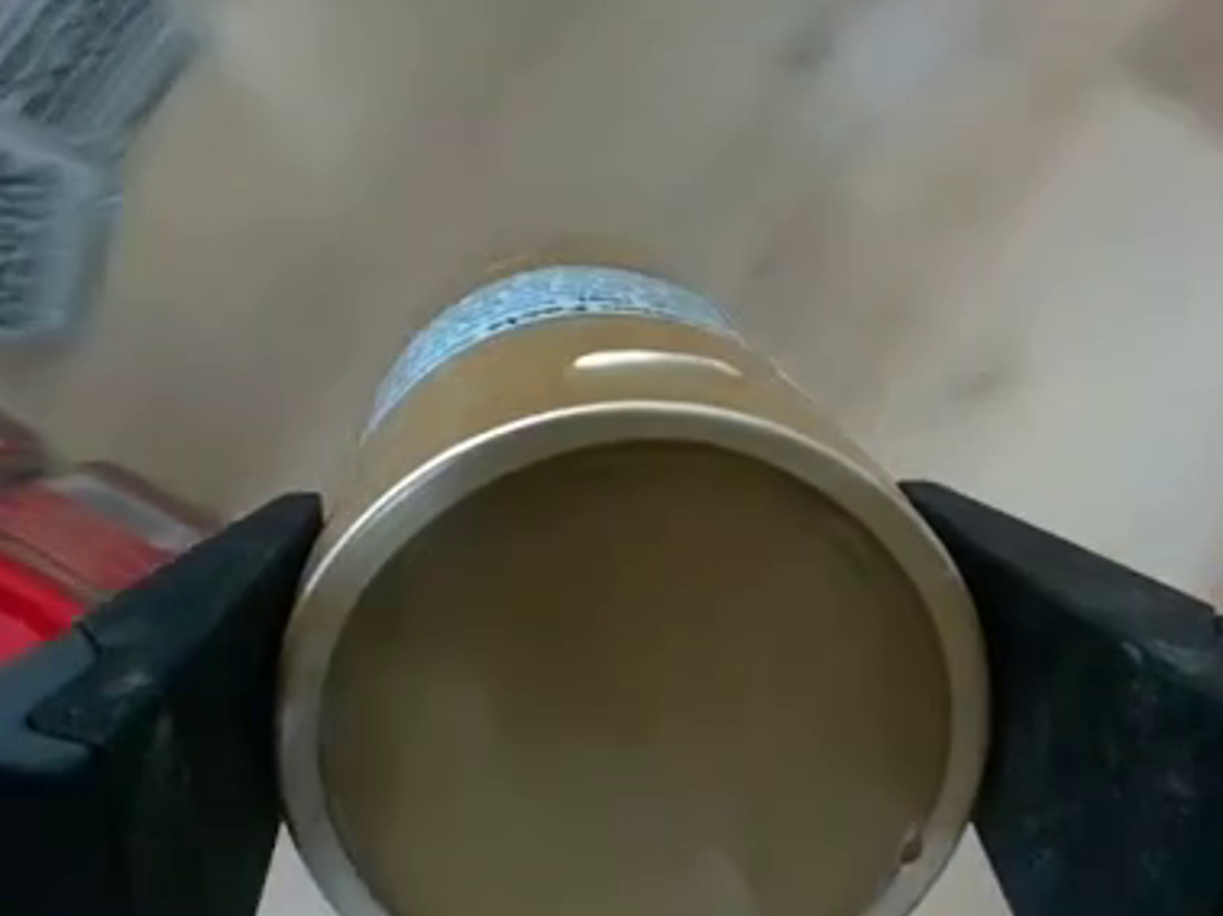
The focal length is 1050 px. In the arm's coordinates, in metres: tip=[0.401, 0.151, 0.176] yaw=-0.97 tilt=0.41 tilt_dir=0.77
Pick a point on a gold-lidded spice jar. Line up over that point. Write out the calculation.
Gold-lidded spice jar: pixel (629, 636)
Where the gripper would land: (615, 534)
Gap right in the image ≈ 0.001 m
Gap up in the image ≈ -0.006 m
Image right, in the arm's axes = (cos(yaw), sin(yaw)) = (cos(-0.97), sin(-0.97)) = (0.565, -0.825)
Image up, in the arm's axes = (-sin(yaw), cos(yaw)) = (0.825, 0.565)
Move = gap right × image right + gap up × image up = 0.001 × (0.565, -0.825) + (-0.006) × (0.825, 0.565) = (-0.004, -0.004) m
Goal = tip + move = (0.401, 0.151) + (-0.004, -0.004) = (0.397, 0.147) m
Distance to move = √((-0.004)² + (-0.004)²) = 0.006 m
Lined up before moving (within 0.02 m)? 0.006 < 0.02, so yes
